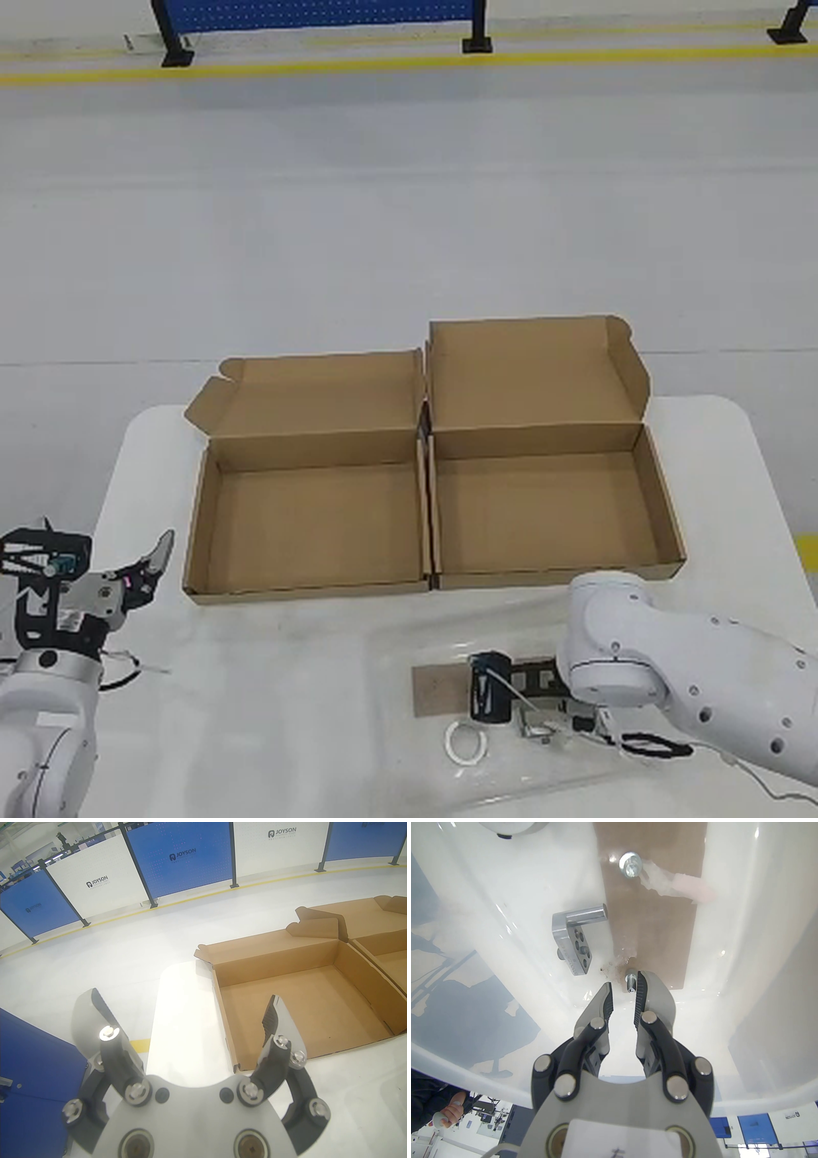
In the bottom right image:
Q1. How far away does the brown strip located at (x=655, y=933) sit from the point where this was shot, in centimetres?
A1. 11.7

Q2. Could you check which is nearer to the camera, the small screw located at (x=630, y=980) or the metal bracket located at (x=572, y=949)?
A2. metal bracket

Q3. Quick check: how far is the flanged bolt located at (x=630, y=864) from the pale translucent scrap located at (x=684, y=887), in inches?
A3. 1.5

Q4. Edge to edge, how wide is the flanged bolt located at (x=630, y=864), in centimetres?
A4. 1.4

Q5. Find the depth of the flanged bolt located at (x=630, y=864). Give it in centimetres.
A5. 8.7

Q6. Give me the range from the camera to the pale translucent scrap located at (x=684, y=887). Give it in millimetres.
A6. 96

